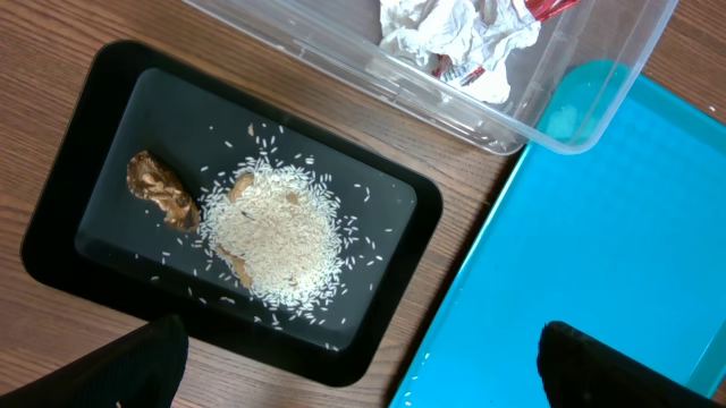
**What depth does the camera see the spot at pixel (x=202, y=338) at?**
28.9 centimetres

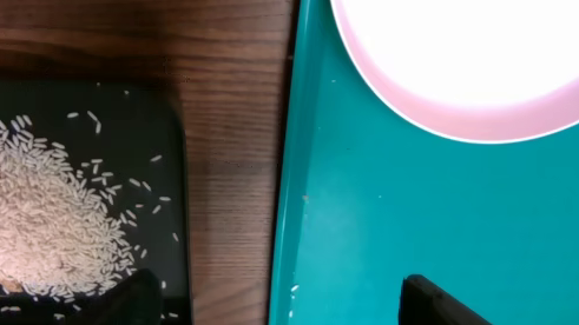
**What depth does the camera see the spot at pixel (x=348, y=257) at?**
25.4 centimetres

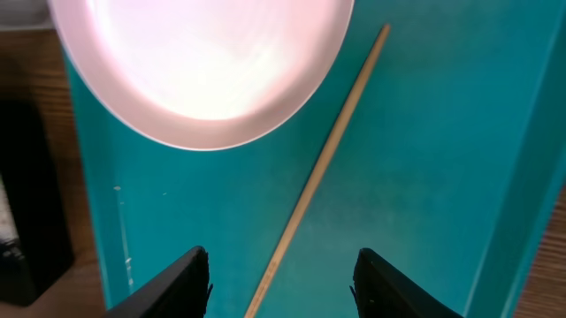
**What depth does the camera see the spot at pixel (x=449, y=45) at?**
15.2 centimetres

